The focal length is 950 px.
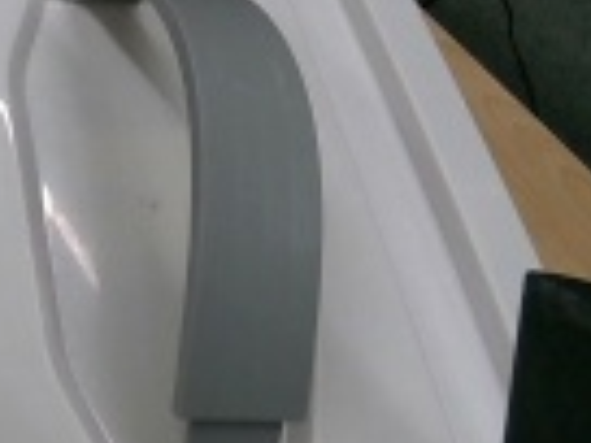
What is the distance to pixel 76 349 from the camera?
0.173 metres

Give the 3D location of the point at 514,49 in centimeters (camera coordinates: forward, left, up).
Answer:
(161.1, -34.2, 27.4)

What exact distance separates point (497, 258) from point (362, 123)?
0.049 m

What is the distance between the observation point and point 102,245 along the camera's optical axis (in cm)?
18.5

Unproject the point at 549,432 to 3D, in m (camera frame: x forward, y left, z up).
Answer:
(0.095, -0.024, -0.020)

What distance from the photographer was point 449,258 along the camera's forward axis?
9.03 inches

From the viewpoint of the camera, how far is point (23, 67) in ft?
0.672

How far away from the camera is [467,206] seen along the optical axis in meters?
0.231

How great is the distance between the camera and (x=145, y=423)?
16.9 cm

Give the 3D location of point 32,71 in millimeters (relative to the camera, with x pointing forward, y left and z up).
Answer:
(204, 58, 33)

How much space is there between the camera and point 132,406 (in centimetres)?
17.0

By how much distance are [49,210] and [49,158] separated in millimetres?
13

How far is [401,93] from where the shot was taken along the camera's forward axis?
9.77 inches

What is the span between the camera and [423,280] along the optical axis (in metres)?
0.225
